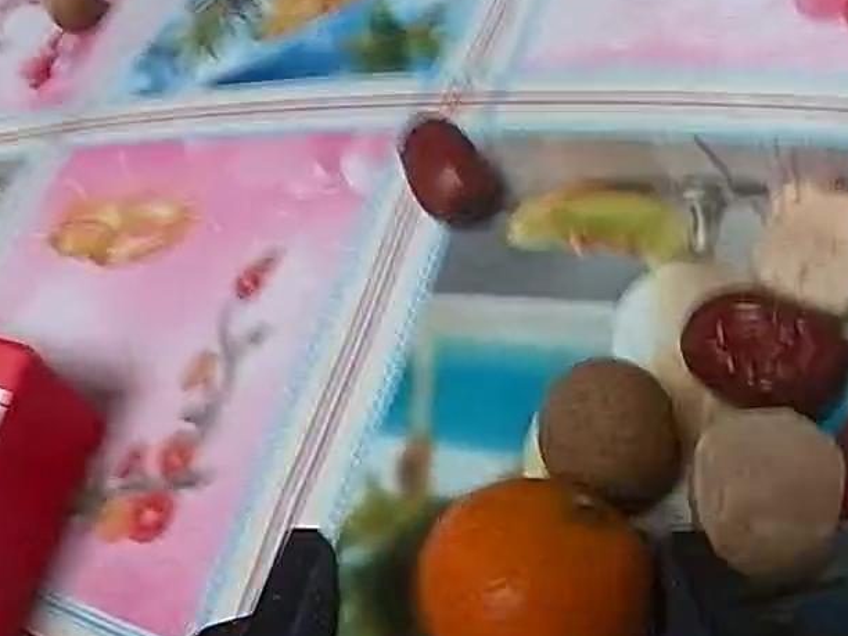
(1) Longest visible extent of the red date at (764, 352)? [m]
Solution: 0.03
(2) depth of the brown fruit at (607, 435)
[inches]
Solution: 5
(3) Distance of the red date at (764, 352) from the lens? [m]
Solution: 0.13
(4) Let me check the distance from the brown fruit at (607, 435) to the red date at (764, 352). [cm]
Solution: 3
